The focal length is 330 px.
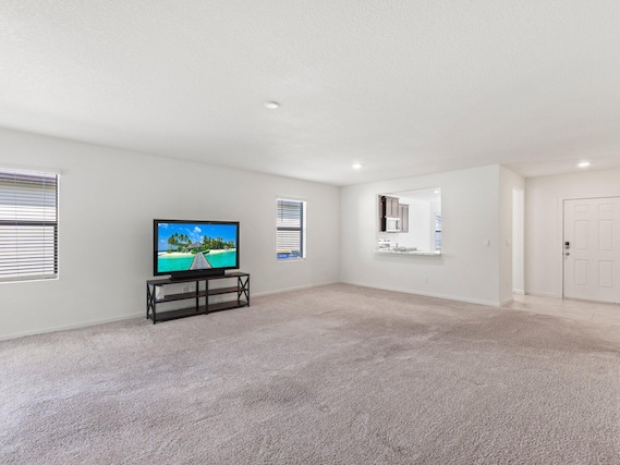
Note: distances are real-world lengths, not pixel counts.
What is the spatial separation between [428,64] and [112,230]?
4321 mm

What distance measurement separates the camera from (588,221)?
5.93 meters

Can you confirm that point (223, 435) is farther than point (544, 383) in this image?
No

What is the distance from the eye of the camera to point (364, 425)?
209cm

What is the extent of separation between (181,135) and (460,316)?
450 centimetres

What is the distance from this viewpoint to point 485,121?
338cm

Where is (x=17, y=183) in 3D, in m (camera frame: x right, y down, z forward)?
(-3.44, -0.58, 3.81)

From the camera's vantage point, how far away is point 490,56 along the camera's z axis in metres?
2.16

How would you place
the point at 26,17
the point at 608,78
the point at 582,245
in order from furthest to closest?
the point at 582,245 > the point at 608,78 > the point at 26,17

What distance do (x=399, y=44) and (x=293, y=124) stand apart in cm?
163

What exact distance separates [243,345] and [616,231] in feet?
21.2

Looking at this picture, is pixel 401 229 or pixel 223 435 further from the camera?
pixel 401 229

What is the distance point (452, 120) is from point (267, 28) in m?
2.25

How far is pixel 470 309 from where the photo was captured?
5.15m

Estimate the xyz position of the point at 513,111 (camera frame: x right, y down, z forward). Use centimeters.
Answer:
(193, -115, 311)

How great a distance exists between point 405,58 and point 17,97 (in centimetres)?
324

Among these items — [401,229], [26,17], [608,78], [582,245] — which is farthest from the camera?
[401,229]

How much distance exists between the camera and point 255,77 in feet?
8.09

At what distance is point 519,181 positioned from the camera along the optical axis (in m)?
6.33

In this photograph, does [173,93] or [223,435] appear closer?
[223,435]

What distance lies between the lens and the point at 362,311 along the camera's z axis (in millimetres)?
5024

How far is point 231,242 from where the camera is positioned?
214 inches

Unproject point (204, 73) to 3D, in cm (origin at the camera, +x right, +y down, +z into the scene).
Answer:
(-78, -118, 240)
